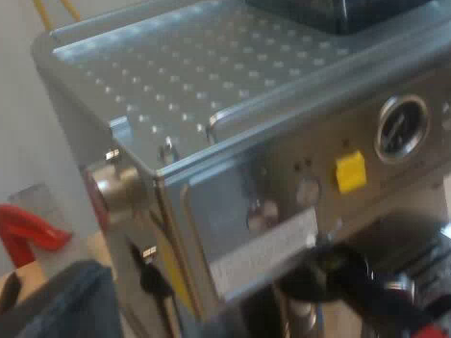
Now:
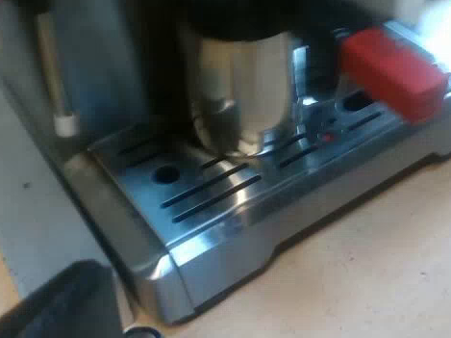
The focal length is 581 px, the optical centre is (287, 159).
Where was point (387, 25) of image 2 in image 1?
[442, 232]
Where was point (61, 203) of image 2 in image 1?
out of view
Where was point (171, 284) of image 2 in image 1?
out of view
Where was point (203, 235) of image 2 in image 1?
out of view
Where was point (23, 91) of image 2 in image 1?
[146, 328]
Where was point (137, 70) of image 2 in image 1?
[240, 313]
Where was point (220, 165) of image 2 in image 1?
out of view
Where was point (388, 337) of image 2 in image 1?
out of view
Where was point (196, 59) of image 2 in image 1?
[288, 311]
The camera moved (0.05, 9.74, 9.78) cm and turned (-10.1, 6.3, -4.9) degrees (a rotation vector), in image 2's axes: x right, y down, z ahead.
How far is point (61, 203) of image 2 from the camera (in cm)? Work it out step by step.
Match in image 1: out of view, so can't triangulate
Depth ≈ 38.2 cm
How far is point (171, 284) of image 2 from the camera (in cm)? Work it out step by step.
Match in image 1: out of view, so can't triangulate
Depth ≈ 34.7 cm
